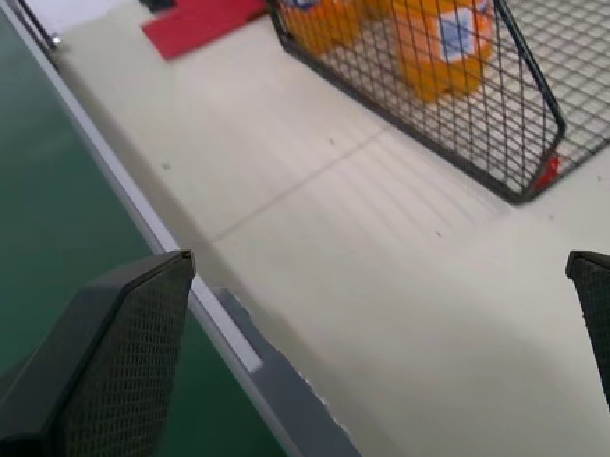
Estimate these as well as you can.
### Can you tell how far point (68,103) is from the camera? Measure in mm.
328mm.

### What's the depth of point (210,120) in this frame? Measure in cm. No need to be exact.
41cm.

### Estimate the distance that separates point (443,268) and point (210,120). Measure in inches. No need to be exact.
9in.

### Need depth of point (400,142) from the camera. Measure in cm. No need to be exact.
34cm.

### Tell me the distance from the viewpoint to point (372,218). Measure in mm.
307mm.

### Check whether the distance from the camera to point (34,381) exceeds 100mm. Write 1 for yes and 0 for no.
0

